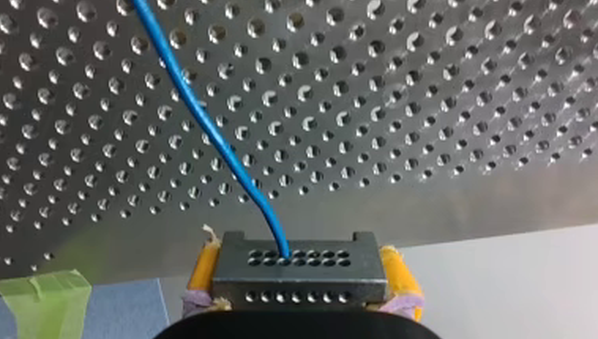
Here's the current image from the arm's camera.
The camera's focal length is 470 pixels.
measured distance the grey connector near column 297, row 271 to the spot at pixel column 144, row 246 ... 25 cm
farther of the spot at pixel column 448, row 21 and the grey connector near column 297, row 271 ... The spot at pixel column 448, row 21
the spot at pixel column 152, row 226 depth estimate ... 32 cm
distance from the spot at pixel column 67, row 10 to the spot at pixel column 152, row 226 ... 15 cm
camera proximity the spot at pixel column 67, row 10 vs the spot at pixel column 3, row 204 ... The spot at pixel column 67, row 10
the spot at pixel column 18, row 257 distance from lens ... 34 cm
the spot at pixel column 128, row 226 distance from lens ... 32 cm
